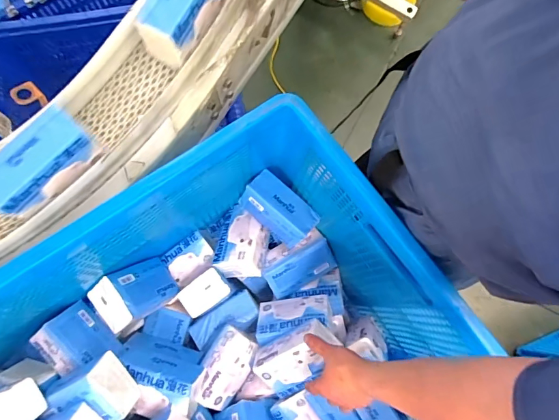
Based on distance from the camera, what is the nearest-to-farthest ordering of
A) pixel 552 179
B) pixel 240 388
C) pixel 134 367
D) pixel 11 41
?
pixel 552 179 → pixel 134 367 → pixel 240 388 → pixel 11 41

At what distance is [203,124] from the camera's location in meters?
0.655

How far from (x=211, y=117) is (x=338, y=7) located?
1081 mm

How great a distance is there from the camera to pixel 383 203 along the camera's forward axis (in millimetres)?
531

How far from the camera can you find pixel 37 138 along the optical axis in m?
0.510

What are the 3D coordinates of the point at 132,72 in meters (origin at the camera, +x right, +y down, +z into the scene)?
(-0.225, -0.210, 0.617)

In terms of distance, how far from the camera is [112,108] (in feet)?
1.988

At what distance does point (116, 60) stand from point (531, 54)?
0.548 metres

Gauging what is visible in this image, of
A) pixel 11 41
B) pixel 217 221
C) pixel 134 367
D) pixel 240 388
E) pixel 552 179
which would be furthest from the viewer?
pixel 11 41

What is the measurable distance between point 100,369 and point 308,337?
0.315 metres

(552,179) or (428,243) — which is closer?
(552,179)

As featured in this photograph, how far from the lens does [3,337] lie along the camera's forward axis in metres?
0.631

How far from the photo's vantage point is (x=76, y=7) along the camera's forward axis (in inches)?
47.35

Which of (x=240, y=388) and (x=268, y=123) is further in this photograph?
(x=240, y=388)

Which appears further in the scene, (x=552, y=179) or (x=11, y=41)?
(x=11, y=41)

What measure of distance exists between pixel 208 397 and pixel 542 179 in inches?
25.25

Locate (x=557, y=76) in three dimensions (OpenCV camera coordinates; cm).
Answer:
(18.0, -8.7, 26.2)

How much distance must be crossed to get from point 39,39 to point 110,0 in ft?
0.840

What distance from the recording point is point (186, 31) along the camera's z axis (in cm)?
56.0

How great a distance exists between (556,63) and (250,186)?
0.517 m

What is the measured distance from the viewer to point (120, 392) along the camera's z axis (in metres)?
0.603

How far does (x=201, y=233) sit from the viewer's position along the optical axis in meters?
0.835

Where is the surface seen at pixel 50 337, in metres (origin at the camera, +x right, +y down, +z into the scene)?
(-0.371, 0.206, 0.655)
